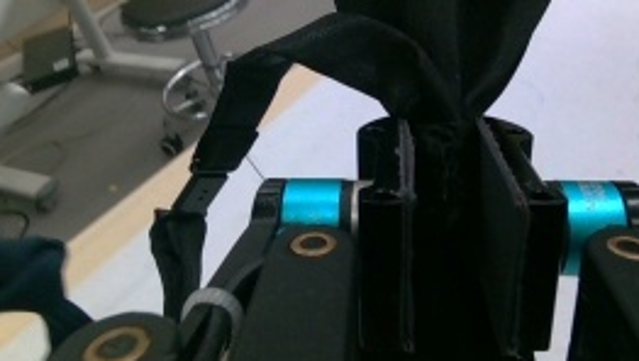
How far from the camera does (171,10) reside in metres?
1.262

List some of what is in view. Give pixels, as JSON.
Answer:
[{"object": "black strap", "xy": [223, 137]}]

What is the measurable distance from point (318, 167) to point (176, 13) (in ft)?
3.184

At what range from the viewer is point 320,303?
0.200 ft

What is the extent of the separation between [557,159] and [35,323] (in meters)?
0.368

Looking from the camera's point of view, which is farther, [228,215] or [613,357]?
[228,215]

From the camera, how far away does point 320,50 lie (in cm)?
8.6

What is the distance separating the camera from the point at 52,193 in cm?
152.7

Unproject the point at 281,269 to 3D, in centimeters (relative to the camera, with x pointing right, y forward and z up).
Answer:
(-0.4, 6.7, -1.1)

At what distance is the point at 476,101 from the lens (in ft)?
0.290

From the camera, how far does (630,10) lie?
1.556 ft

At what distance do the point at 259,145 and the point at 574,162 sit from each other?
25.0cm

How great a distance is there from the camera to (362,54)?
0.084 m

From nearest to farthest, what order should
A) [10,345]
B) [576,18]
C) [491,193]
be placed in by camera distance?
[491,193], [10,345], [576,18]

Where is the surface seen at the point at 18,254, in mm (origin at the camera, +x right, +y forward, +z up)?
(-76, 147, -18)

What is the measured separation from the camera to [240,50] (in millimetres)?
1942

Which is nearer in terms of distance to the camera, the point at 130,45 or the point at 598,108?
the point at 598,108
